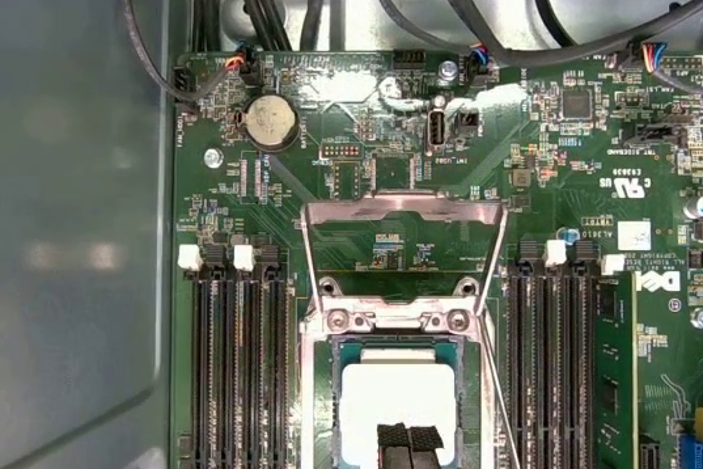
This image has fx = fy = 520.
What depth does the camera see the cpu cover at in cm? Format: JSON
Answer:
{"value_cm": 20.5}
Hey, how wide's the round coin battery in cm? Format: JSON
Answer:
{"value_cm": 2.3}
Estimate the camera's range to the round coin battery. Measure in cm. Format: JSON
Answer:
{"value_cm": 20.4}
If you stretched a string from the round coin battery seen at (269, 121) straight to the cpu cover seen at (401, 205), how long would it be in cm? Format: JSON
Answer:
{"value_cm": 6.2}
